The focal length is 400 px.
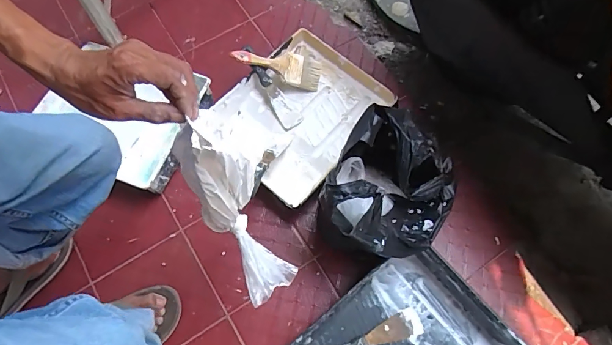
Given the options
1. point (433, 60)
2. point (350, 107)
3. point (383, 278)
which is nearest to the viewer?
point (383, 278)

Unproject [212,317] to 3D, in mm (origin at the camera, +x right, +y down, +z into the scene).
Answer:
(-183, 283, 784)

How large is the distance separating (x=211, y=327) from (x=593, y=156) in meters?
0.755

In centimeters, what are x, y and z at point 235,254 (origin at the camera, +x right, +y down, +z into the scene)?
(-14.4, 16.6, 81.5)

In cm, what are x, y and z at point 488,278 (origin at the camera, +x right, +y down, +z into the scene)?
(36.8, 21.2, 80.4)

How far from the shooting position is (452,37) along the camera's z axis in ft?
2.644

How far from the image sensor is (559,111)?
0.743 m

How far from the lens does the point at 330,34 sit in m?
1.039

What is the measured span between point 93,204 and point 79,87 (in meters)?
0.327

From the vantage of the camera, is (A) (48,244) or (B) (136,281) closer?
(A) (48,244)

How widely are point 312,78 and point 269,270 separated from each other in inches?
19.64

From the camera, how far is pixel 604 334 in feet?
2.503

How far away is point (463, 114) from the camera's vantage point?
908 millimetres

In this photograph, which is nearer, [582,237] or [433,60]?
[582,237]

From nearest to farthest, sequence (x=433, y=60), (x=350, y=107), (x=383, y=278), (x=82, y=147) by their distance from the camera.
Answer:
(x=82, y=147) → (x=383, y=278) → (x=350, y=107) → (x=433, y=60)

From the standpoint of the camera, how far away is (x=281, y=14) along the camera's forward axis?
1.045 m

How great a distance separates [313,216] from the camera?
846 mm

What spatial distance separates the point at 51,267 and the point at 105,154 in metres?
0.385

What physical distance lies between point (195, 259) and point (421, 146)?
0.501 meters

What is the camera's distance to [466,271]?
81.1 cm

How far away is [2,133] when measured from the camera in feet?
1.582

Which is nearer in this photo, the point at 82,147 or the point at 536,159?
the point at 82,147

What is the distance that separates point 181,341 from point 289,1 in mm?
852
